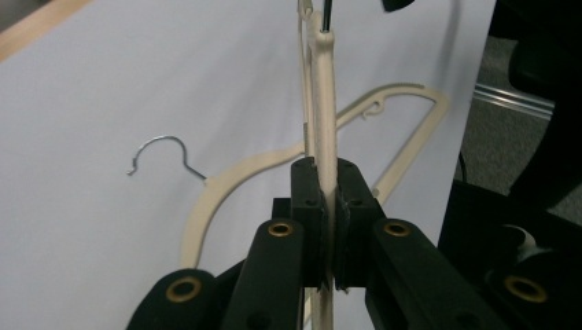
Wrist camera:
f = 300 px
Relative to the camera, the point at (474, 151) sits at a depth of 1022 mm.
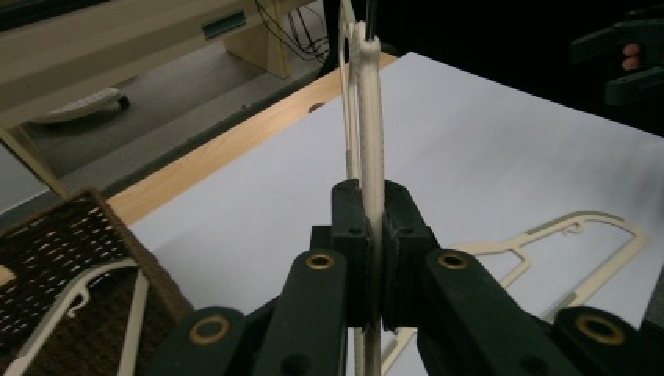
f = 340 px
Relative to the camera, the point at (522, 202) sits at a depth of 425 mm.
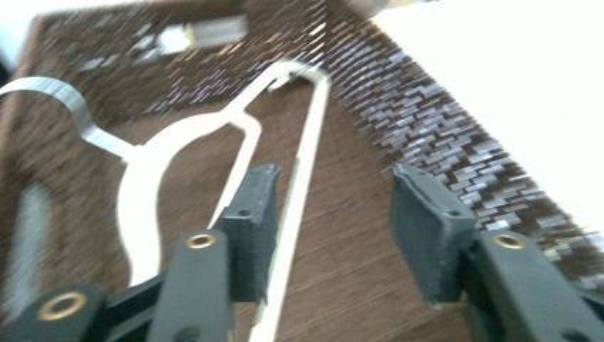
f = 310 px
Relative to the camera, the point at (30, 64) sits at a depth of 217 mm.
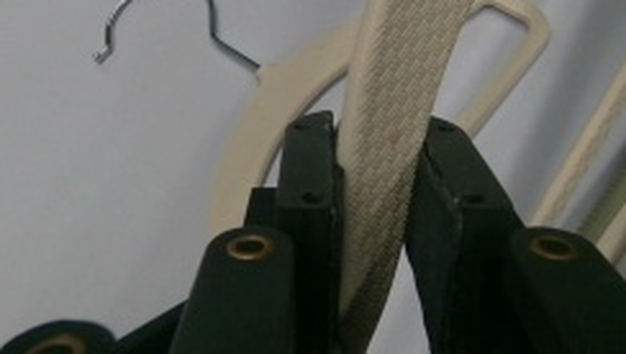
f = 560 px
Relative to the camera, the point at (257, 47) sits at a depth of 213 mm.
